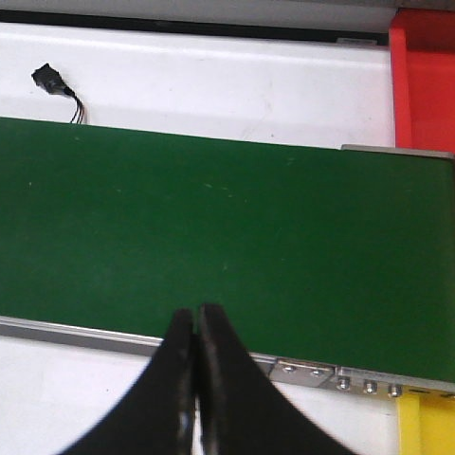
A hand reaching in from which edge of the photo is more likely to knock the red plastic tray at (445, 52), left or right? Right
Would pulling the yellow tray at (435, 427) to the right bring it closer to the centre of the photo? No
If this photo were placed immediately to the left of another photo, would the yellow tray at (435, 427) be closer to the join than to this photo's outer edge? Yes
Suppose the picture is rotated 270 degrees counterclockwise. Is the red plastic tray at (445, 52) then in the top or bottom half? Bottom
